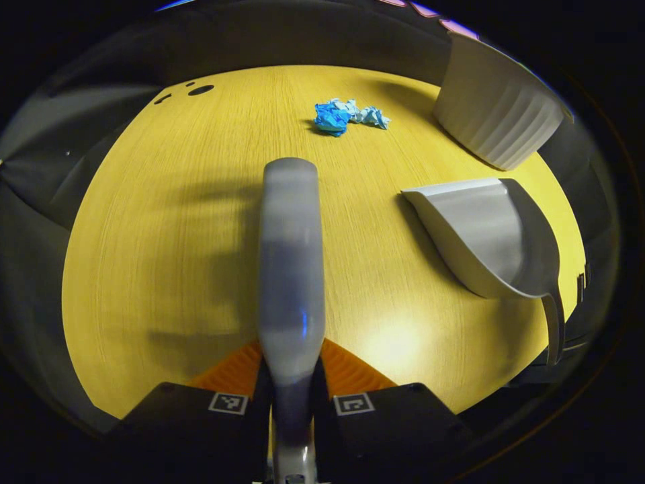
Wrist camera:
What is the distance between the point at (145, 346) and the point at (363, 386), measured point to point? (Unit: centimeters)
16.6 cm.
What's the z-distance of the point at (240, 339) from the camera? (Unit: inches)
5.1 in.
